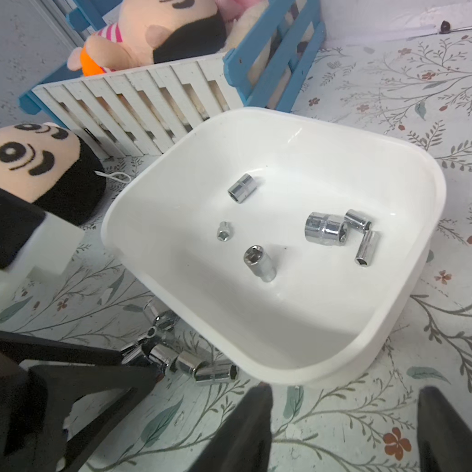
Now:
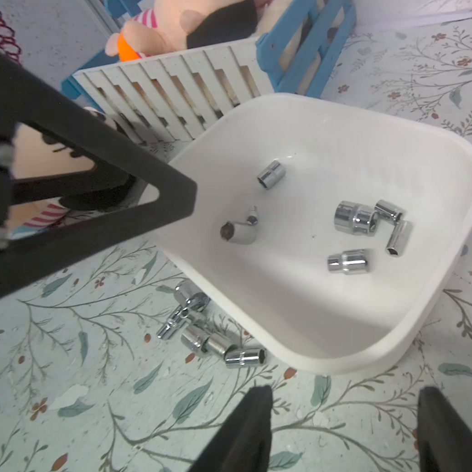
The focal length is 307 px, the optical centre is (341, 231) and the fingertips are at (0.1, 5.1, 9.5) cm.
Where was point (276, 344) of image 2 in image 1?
[245, 359]
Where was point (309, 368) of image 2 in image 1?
[280, 381]
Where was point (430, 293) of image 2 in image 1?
[394, 298]
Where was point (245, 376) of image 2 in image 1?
[216, 393]
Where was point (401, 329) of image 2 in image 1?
[366, 335]
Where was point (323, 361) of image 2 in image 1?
[292, 372]
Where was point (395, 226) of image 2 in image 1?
[364, 235]
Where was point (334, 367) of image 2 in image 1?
[304, 377]
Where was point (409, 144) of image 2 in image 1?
[375, 156]
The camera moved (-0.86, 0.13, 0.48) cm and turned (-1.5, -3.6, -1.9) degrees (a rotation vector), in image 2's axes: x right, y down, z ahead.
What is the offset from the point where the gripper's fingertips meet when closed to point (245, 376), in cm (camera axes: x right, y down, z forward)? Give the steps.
Same point in image 1: (216, 393)
Lens distortion: small, but non-square pixels can throw off triangulation
Depth by eye ≈ 21.4 cm
Right of the camera ≈ -6.7 cm
Down from the camera ≈ 9.4 cm
From the fingertips = (right, down, depth) - fingertips = (-6.7, 9.4, 21.4) - (0.1, 5.1, 9.5) = (-6.8, 4.3, 11.9) cm
Between the fingers? no
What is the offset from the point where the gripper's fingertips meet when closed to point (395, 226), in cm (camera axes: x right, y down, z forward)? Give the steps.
Same point in image 1: (364, 235)
Lens distortion: small
Without the rotation = (364, 235) rotated by (1.5, 3.6, 1.9) degrees = (383, 228)
Disparity in x = 383 - 395 = -12 px
Pixels from centre = 383 - 341 = 42 px
Depth = (focal length * move right - pixels from centre * move ahead) / disparity = (307 * (-0.86) - 42 * 0.48) / (-12) = (-264.02 - 20.16) / (-12) = -284.18 / (-12) = 23.7 cm
Right of the camera = (x - centre x) * depth / focal length = (395 - 341) * 23.7 / 307 = 4.2 cm
Down from the camera = (y - centre y) * depth / focal length = (226 - 231) * 23.7 / 307 = -0.4 cm
From the fingertips = (right, down, depth) - fingertips = (4.2, -0.4, 23.7) - (0.1, 5.1, 9.5) = (4.1, -5.5, 14.2) cm
Between the fingers? no
